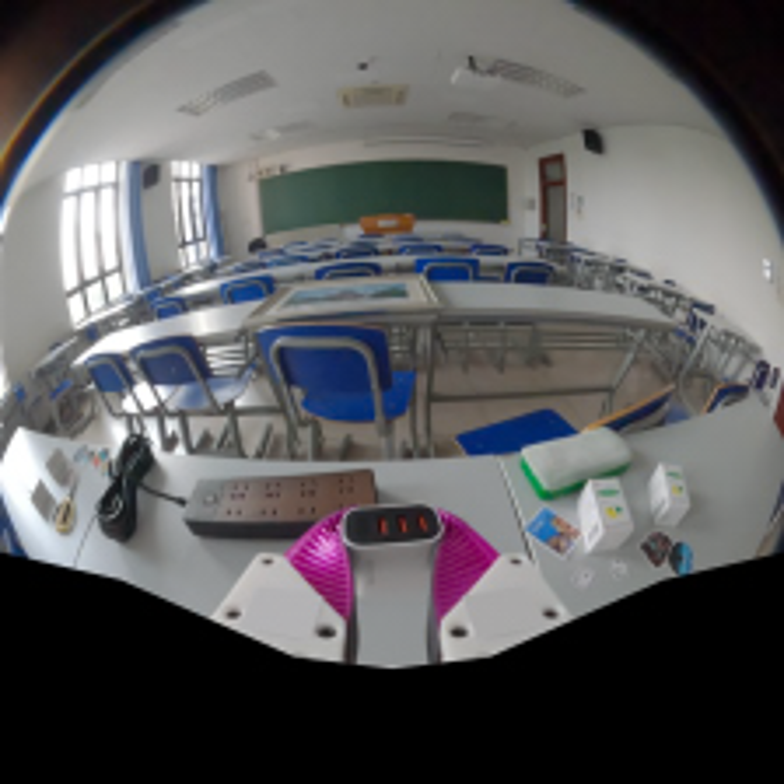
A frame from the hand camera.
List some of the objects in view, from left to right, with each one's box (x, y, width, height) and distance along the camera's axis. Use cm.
- blue chair: [130, 336, 126, 122], 88.7 cm
- blue chair: [150, 298, 39, 24], 160.7 cm
- brown power strip: [186, 469, 192, 70], 29.3 cm
- blue curtain: [203, 164, 21, 95], 532.8 cm
- blue chair: [220, 276, 56, 28], 172.3 cm
- blue chair: [256, 322, 160, 136], 82.8 cm
- green chalkboard: [259, 161, 249, 73], 543.4 cm
- blue chair: [315, 262, 67, 18], 161.6 cm
- blue chair: [413, 256, 67, 28], 166.8 cm
- blue chair: [455, 385, 221, 70], 94.0 cm
- blue chair: [504, 262, 49, 25], 165.9 cm
- small white box: [578, 480, 56, 73], 24.7 cm

